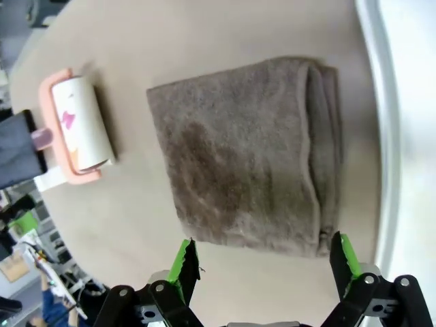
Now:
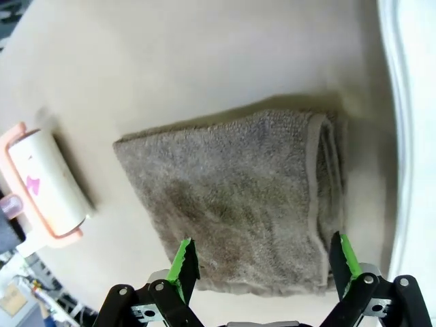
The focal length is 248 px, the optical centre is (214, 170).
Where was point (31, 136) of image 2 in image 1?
[75, 79]
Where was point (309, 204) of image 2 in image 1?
[303, 146]
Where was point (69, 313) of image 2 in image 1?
[68, 289]
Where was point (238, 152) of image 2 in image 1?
[247, 94]
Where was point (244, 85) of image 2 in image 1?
[258, 44]
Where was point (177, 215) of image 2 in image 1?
[190, 159]
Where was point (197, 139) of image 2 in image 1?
[215, 81]
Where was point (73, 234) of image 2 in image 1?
[92, 173]
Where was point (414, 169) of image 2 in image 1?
[402, 129]
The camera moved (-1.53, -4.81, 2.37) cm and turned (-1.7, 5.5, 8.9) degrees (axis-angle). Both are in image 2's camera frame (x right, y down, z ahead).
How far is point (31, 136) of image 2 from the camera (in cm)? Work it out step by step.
Same point in image 1: (75, 79)
Lens distortion: too large to triangulate
Depth ≈ 18.6 cm
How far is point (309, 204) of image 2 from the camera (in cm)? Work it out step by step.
Same point in image 1: (303, 146)
Lens distortion: too large to triangulate
Depth ≈ 13.6 cm
